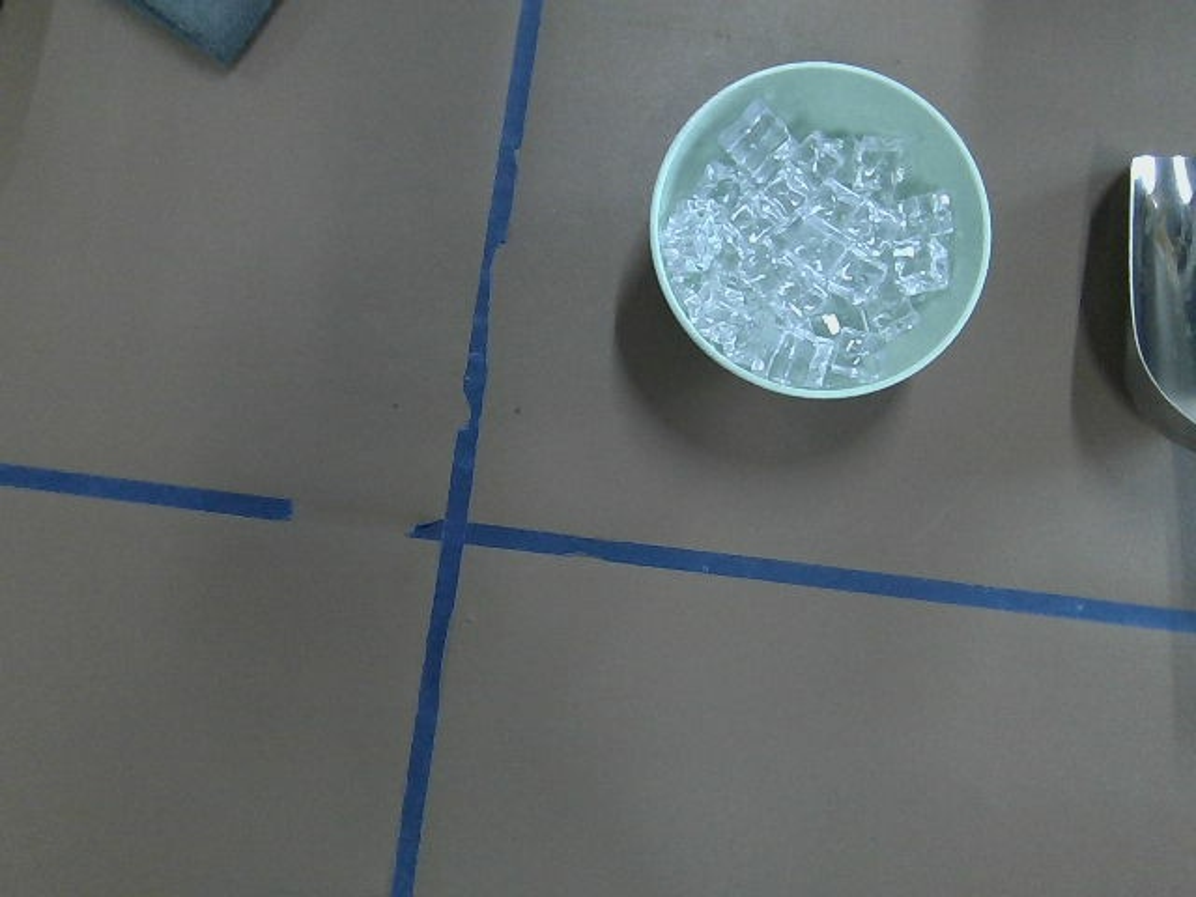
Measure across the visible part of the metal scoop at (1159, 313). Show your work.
True size ≈ 12.6 cm
Opposite edges: (1159, 156), (1159, 428)
Apparent size = 428 − 156 = 272 px
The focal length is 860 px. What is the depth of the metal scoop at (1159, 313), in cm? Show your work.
Distance = focal length × true size / apparent size = 860 × 12.6 / 272 = 39.8 cm
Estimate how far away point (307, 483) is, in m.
0.383
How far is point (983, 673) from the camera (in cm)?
38.6
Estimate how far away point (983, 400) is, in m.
0.395
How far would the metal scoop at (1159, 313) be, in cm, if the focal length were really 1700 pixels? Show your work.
Distance = focal length × true size / apparent size = 1700 × 12.6 / 272 = 78.8 cm
